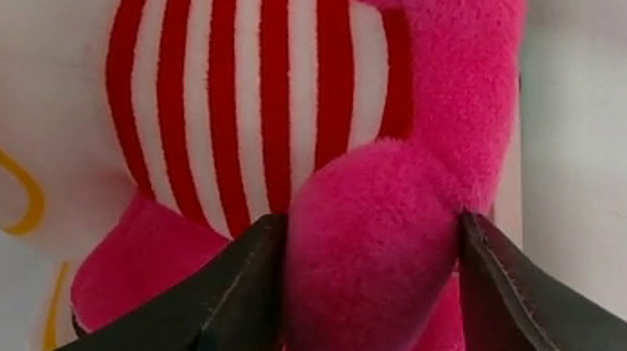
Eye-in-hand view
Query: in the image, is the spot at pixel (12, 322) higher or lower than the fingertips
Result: lower
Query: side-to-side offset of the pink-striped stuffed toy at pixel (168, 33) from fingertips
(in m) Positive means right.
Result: -0.043
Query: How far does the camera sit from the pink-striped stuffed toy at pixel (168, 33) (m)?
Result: 0.147
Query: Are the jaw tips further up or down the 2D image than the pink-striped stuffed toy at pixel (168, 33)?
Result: down
